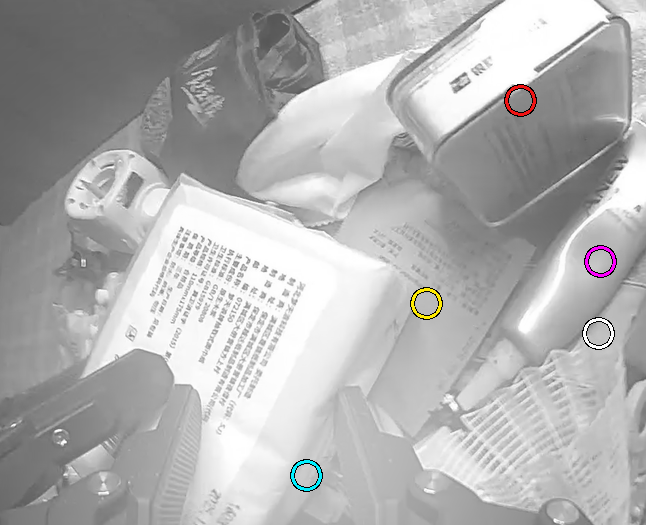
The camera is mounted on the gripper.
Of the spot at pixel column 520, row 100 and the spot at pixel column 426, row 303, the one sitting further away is the spot at pixel column 426, row 303.
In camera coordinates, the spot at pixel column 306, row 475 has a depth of 11.4cm.
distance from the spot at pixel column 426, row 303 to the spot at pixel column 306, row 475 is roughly 6.4cm
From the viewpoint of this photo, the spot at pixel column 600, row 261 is 12.0cm away.
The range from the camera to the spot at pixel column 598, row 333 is 11.8cm.
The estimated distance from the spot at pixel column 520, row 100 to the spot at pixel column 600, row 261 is 6.3cm.
